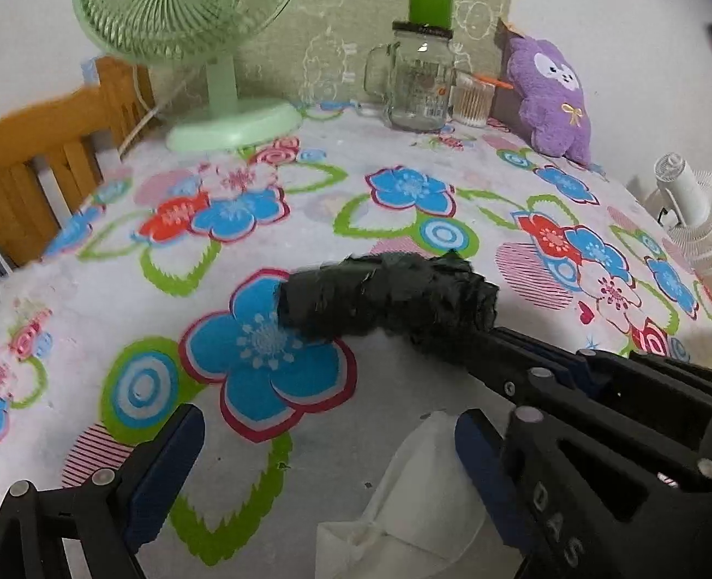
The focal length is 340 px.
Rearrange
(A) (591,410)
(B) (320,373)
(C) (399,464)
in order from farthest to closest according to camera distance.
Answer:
(B) (320,373), (C) (399,464), (A) (591,410)

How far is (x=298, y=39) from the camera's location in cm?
38.5

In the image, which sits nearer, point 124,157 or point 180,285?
point 180,285

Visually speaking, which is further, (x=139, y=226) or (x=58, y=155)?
(x=58, y=155)

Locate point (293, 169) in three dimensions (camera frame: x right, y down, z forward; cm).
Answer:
(-5.4, -10.7, 28.3)

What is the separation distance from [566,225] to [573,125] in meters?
0.241

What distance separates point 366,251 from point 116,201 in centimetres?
24.0

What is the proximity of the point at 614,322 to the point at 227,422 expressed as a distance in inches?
9.50

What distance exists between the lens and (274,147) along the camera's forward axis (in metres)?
0.323

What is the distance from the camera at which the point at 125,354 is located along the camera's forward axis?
0.462 feet

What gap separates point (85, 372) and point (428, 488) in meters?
0.173

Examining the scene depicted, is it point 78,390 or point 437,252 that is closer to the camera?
point 78,390

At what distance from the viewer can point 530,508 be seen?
48 mm

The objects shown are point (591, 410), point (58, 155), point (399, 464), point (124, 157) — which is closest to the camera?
point (591, 410)

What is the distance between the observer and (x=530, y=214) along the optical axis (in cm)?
26.1

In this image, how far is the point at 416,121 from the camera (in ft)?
1.196

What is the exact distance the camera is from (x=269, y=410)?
13.0 centimetres

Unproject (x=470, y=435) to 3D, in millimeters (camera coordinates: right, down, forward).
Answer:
(35, 42, 89)

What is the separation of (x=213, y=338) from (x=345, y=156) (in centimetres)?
22.5

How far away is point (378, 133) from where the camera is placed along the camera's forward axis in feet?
1.187

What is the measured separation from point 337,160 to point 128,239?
19.6 cm

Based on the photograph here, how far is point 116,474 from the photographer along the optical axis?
0.061 meters

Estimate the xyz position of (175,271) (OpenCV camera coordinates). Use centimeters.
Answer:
(-11.0, -1.3, 18.5)
